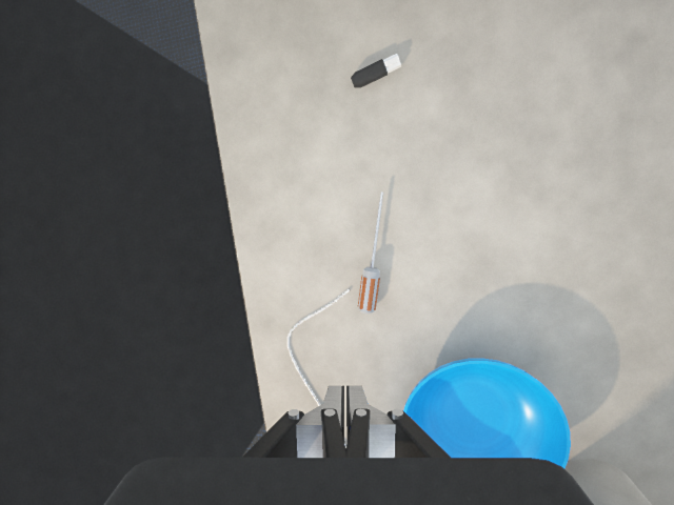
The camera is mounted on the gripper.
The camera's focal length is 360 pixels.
The depth of the screwdriver @ 371,276 is 38cm.
The distance separating the plug @ 375,71 and the screwdriver @ 371,276 is roughly 21cm.
Between the plug @ 375,71 and pixel 174,19, the one lying at greater depth is pixel 174,19.
The actual distance between the bowl @ 490,412 and pixel 477,447 is close to 4cm.
